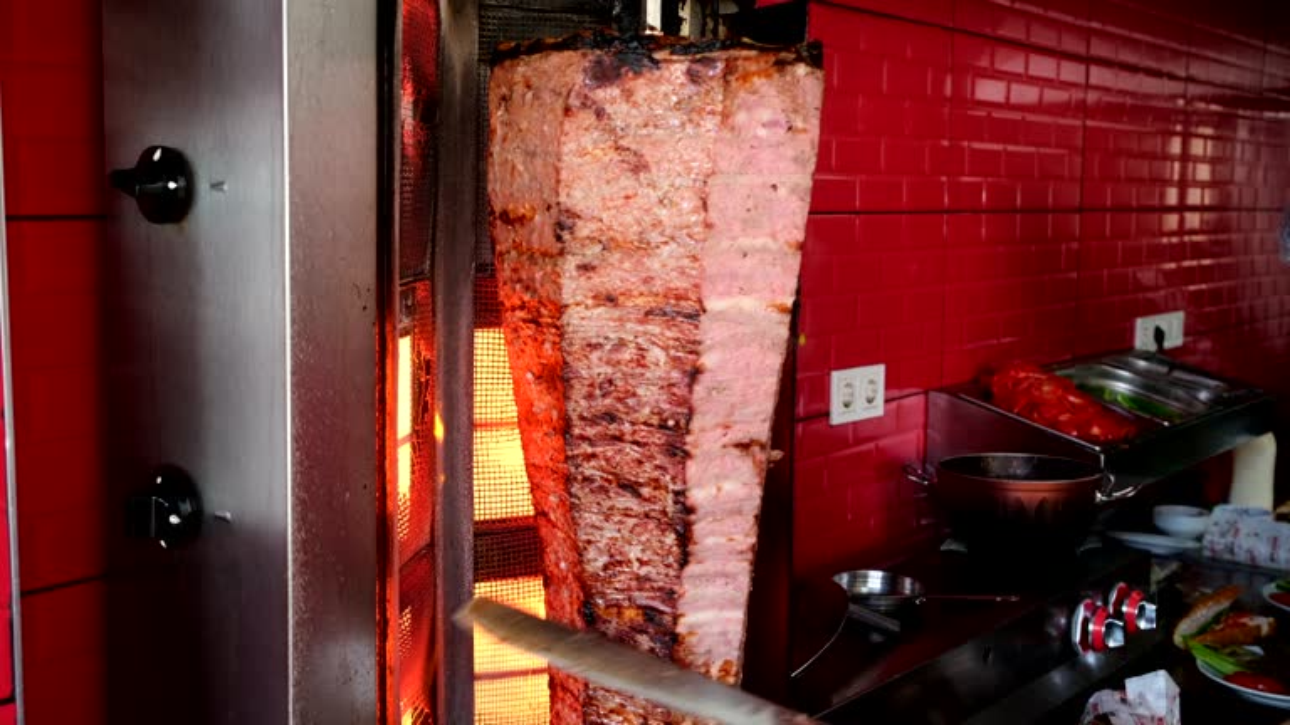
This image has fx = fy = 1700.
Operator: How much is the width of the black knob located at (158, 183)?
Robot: approx. 0.06 m
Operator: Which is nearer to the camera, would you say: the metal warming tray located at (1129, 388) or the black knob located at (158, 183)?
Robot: the black knob
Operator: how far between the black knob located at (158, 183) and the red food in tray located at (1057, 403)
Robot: approx. 1.44 m
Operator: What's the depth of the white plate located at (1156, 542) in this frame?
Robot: approx. 2.66 m
